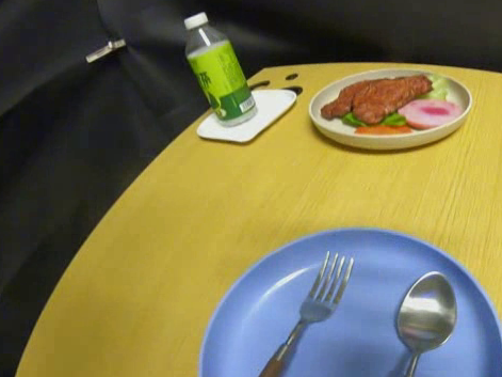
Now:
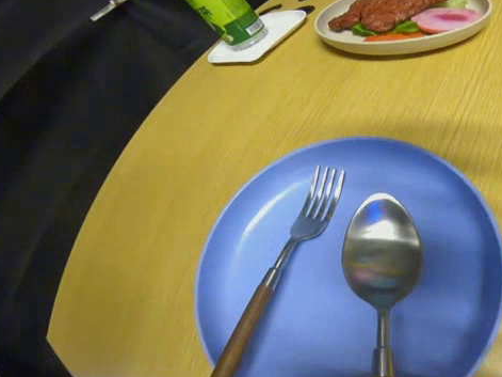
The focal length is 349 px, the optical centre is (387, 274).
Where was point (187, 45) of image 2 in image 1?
[169, 111]
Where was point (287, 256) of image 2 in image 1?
[296, 335]
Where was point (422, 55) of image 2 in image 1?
[409, 150]
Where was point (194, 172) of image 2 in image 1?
[187, 247]
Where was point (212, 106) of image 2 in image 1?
[204, 182]
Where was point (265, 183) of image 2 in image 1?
[272, 266]
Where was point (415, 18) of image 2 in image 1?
[402, 111]
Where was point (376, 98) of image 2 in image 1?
[369, 191]
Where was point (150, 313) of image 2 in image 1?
out of view
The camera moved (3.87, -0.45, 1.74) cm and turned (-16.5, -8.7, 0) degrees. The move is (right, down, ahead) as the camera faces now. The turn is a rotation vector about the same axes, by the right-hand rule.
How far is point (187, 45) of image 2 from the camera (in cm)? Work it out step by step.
Match in image 1: (169, 111)
Lens distortion: too large to triangulate
Depth: about 58.6 cm
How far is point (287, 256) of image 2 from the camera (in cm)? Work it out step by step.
Match in image 1: (296, 335)
Lens distortion: too large to triangulate
Depth: about 22.0 cm
